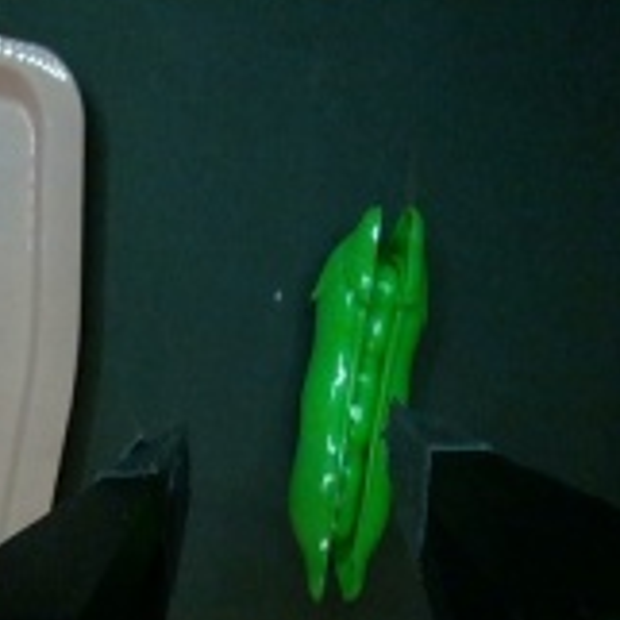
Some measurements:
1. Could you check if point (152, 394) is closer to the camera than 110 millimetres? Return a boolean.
False
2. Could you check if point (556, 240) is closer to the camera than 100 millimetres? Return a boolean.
False
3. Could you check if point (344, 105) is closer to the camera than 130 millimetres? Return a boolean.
False
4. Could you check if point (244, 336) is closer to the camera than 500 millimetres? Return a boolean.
True
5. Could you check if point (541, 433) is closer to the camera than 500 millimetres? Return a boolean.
True
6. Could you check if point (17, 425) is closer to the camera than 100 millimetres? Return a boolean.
False
